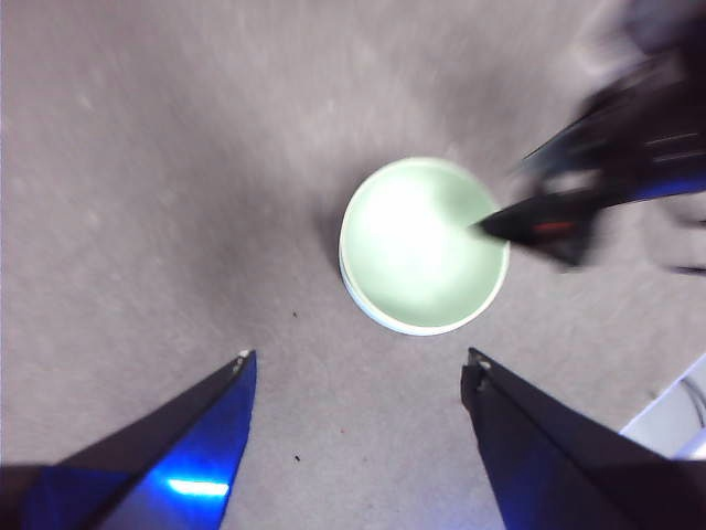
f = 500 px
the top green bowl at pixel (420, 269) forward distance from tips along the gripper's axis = 32.3 cm.
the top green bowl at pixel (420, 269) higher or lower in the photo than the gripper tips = Higher.
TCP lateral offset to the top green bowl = 5.6 cm right.
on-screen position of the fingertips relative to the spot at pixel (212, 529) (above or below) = Above.
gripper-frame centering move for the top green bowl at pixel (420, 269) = 5.6 cm right, then 9.6 cm down.
